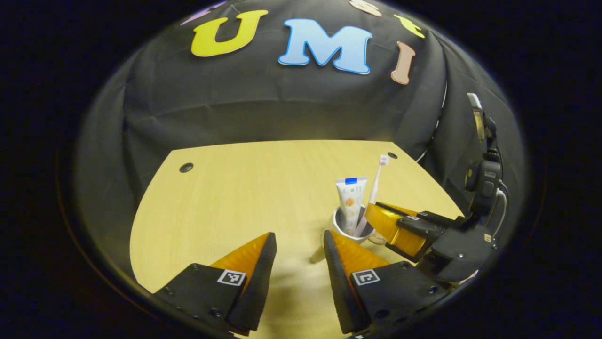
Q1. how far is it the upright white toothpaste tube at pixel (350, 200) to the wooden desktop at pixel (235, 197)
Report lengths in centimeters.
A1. Looks like 29.6 cm.

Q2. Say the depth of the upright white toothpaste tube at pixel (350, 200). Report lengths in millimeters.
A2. 194 mm or so.

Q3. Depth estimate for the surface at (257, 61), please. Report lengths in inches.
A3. 14.5 in from the camera.

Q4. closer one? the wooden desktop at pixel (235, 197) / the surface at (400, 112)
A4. The wooden desktop at pixel (235, 197) is nearer the lens.

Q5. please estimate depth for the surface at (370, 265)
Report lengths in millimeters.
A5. 77 mm or so.

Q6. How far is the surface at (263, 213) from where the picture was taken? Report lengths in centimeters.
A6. The depth is 33.7 cm.

